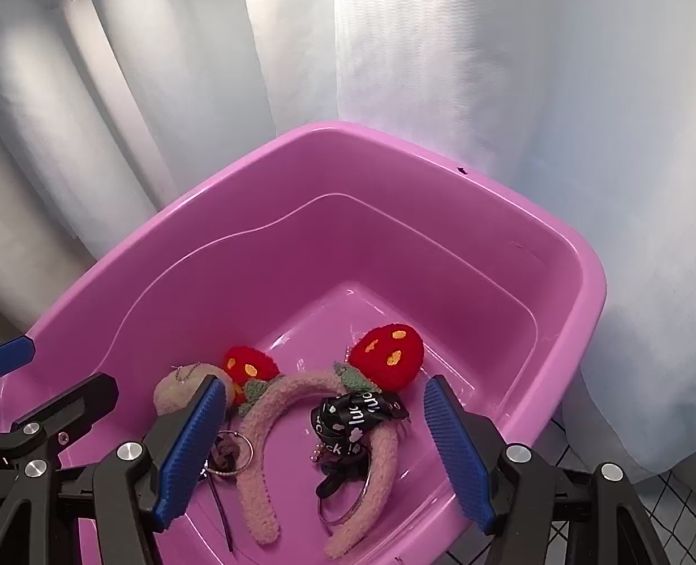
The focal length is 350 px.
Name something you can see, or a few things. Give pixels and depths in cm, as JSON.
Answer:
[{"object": "plush headband", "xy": [277, 402], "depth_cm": 29.2}]

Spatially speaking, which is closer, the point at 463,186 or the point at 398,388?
the point at 463,186

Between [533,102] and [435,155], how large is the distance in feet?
0.259

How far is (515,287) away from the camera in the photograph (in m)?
0.217

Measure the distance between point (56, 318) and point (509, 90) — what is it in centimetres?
32.8

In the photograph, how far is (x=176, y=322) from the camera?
0.270 m

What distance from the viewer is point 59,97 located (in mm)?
207

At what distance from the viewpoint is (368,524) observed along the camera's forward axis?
203 millimetres

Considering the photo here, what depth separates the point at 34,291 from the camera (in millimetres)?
290

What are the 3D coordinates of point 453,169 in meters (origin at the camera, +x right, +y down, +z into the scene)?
(0.069, -0.073, 0.211)

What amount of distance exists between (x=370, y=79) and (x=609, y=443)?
1.121ft

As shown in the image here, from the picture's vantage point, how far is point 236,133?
0.371 metres

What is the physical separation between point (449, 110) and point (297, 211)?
16.5cm

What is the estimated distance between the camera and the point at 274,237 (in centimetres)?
30.3

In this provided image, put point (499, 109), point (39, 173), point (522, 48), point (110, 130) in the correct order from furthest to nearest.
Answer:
point (110, 130), point (39, 173), point (499, 109), point (522, 48)

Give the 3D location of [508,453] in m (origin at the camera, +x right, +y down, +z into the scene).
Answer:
(0.042, 0.043, 0.074)

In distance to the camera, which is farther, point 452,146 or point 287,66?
point 287,66

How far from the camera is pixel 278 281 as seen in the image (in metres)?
0.333
